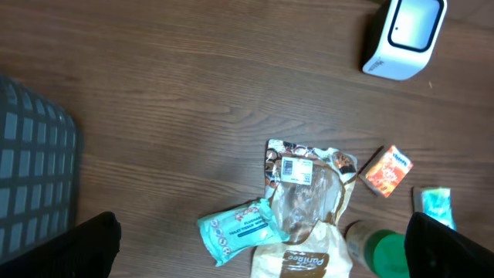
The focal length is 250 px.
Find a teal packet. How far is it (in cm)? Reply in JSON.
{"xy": [242, 228], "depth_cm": 37.3}
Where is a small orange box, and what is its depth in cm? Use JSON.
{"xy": [387, 170], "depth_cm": 40.7}
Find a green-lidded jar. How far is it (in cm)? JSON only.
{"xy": [374, 242], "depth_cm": 34.2}
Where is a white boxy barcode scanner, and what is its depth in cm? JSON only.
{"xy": [407, 22], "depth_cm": 38.7}
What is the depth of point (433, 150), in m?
0.450
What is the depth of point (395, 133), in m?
0.447
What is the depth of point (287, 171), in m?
0.402
